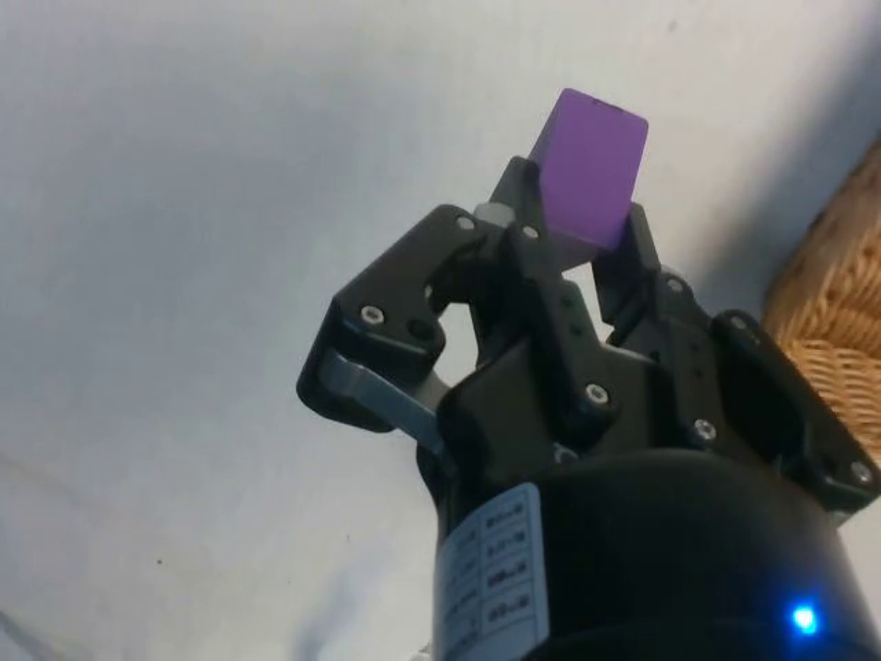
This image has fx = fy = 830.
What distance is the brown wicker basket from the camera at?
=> 370 mm
